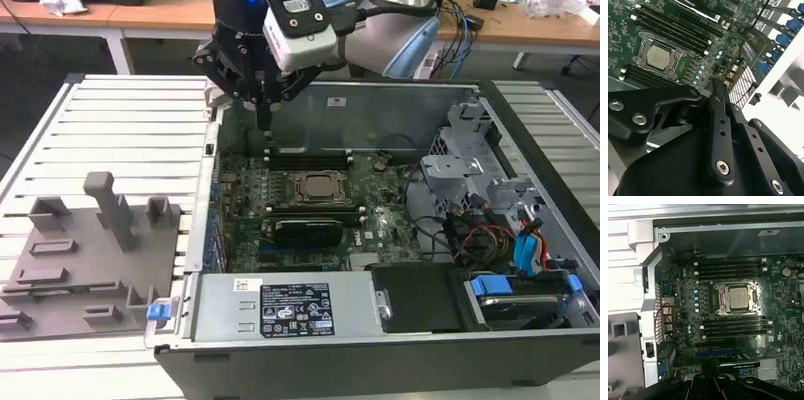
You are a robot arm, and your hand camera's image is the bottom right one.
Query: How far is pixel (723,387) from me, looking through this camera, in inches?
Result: 4in
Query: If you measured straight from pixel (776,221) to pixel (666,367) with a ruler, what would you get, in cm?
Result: 26cm
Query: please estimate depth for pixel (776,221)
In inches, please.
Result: 9in
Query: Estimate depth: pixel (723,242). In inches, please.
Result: 11in
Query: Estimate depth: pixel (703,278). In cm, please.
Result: 36cm
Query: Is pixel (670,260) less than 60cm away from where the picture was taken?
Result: yes
